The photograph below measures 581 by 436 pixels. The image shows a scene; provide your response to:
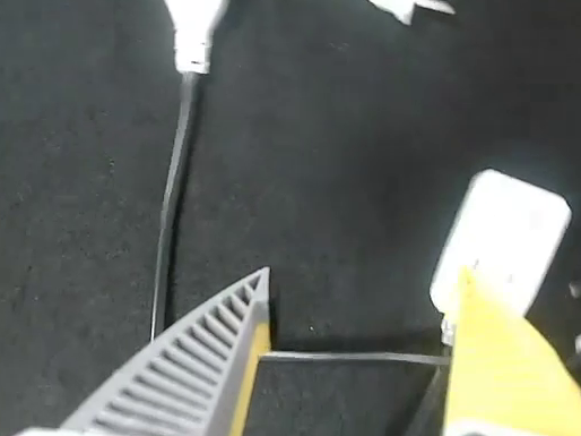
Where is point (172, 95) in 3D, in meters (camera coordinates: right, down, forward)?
(-0.045, -0.047, 0.197)

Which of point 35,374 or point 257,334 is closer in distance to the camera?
point 257,334

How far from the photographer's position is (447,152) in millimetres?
188

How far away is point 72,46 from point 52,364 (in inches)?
4.76

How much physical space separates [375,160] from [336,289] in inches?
1.97

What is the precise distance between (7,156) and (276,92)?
0.107 metres

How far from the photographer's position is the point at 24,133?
0.201 m

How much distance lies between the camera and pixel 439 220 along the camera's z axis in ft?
0.617

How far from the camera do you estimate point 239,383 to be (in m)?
0.101

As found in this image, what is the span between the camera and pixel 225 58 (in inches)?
7.70

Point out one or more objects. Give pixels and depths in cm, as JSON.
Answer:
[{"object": "corded plug", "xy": [194, 1], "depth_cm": 18.8}]

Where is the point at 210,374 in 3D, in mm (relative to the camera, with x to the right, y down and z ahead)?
(-14, 28, 95)

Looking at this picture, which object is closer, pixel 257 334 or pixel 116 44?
pixel 257 334

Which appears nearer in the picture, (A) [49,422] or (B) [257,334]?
(B) [257,334]

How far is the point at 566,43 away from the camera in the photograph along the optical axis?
0.186 metres

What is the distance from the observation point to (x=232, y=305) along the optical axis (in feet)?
0.386

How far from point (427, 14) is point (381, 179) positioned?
6.4cm

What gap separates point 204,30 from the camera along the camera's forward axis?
0.628 ft
